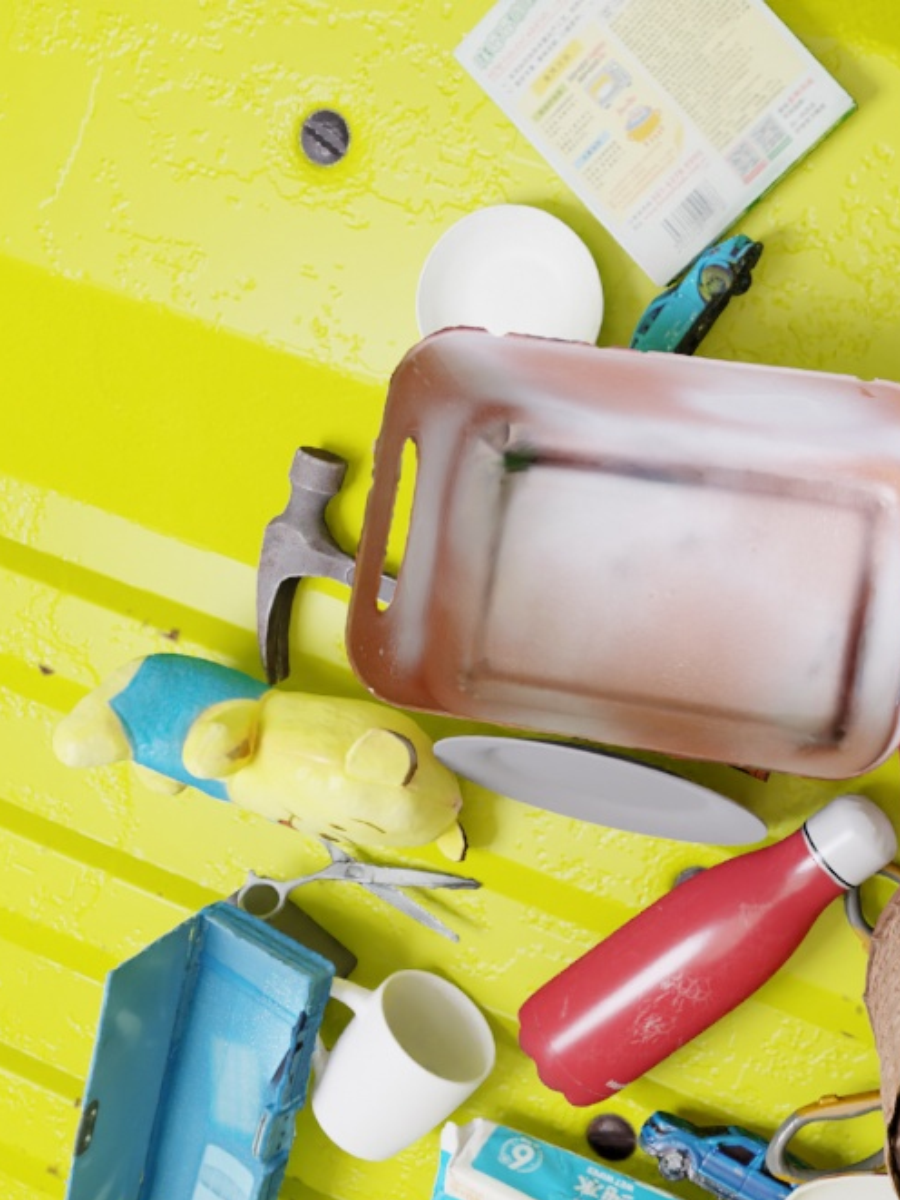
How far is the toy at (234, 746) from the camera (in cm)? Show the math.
Opposite edges: (58, 722), (464, 832)
True size across the line of sight ≈ 23.5 cm
Size in the image = √((464 − 58)² + (832 − 722)²) = 421 px
Focal length ≈ 1660 px
Depth = focal length × true size ÷ size in the image = 1660 × 23.5 ÷ 421 = 92.7 cm
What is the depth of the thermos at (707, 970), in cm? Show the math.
Opposite edges: (535, 1070), (886, 815)
True size across the line of sight ≈ 23.7 cm
Size in the image = √((886 − 535)² + (1070 − 815)²) = 434 px
Depth = focal length × true size ÷ size in the image = 1660 × 23.7 ÷ 434 = 90.6 cm
